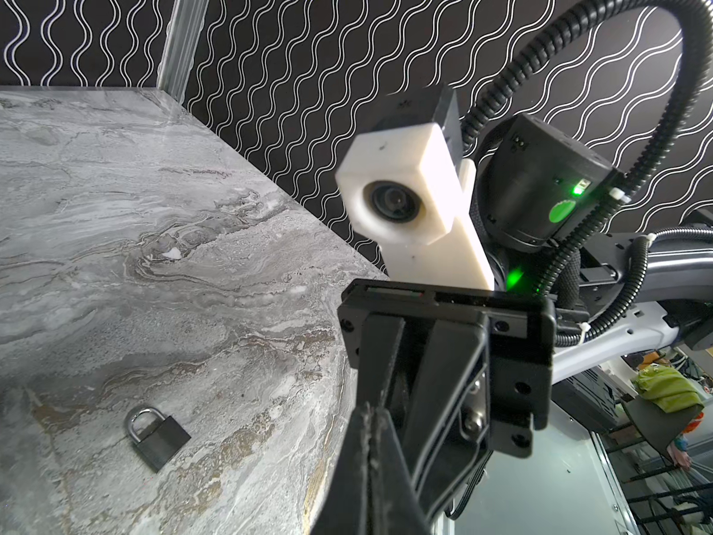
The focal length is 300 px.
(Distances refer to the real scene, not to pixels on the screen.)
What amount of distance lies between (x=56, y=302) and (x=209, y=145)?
0.388 metres

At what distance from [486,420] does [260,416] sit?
288 mm

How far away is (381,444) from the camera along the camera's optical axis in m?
0.078

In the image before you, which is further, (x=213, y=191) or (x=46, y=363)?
(x=213, y=191)

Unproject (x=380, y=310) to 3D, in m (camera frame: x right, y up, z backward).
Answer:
(0.011, -0.018, -0.139)

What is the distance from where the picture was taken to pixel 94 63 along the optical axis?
0.522 m

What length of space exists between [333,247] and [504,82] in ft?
1.705

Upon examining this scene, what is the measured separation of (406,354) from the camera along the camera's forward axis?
0.424 ft

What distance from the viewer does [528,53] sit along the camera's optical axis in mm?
108

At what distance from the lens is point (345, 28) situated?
1.671 ft

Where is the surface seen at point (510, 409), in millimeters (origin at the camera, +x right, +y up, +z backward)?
(71, -61, -138)

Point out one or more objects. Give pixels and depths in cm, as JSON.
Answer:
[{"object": "padlock", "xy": [157, 435], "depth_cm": 28.2}]

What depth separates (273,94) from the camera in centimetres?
61.1

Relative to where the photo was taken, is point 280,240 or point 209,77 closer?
point 280,240

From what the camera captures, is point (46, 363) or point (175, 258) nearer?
point (46, 363)

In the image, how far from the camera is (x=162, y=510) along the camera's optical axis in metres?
0.263

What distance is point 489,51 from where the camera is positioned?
1.487ft

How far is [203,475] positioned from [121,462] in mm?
65
